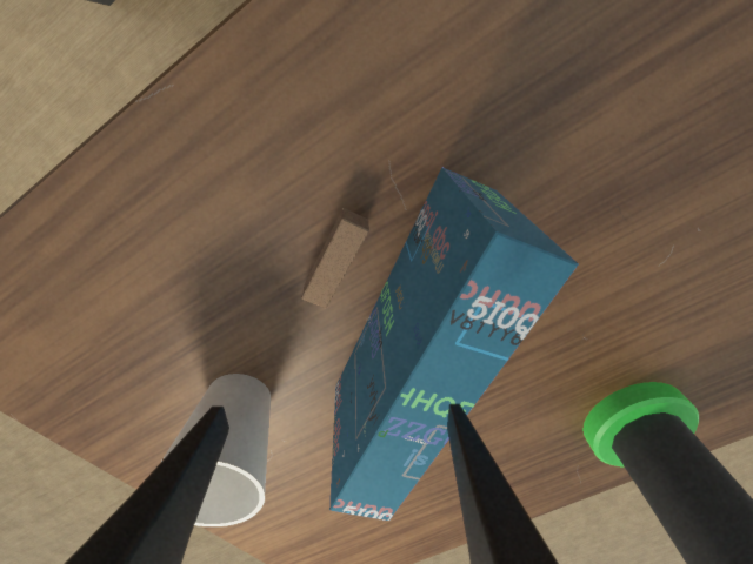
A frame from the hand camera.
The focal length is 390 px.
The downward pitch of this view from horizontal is 60 deg.
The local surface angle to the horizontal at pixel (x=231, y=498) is 82 deg.
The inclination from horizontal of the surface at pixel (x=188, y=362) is 0 deg.
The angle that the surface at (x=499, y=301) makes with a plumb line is 90 deg.
